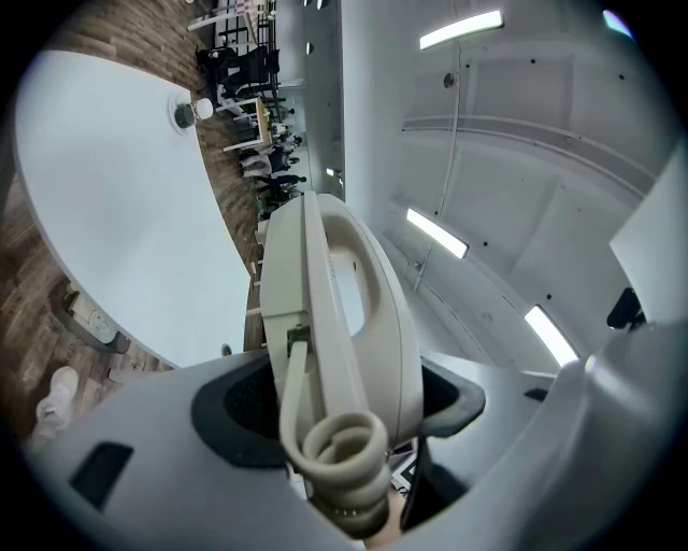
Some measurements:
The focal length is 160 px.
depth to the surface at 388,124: 2.35 metres
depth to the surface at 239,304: 0.62 metres
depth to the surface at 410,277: 3.05 metres
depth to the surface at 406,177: 2.91 metres
